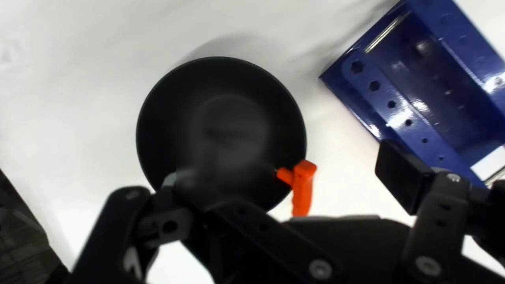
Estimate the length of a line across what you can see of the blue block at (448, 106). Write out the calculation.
Physical size ~ 19.3 cm
Edges: (373, 26), (491, 152)
Apparent size = sqrt((491 - 373)**2 + (152 - 26)**2) = 173 px
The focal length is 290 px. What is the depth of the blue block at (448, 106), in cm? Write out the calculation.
Distance from the camera = focal length * physical size / apparent size = 290 * 19.3 / 173 = 32.4 cm
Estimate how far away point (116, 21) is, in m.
0.378
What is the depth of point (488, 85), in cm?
28.7
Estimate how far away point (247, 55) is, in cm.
37.3
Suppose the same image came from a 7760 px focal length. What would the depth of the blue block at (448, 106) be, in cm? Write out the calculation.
Distance from the camera = focal length * physical size / apparent size = 7760 * 19.3 / 173 = 865.7 cm
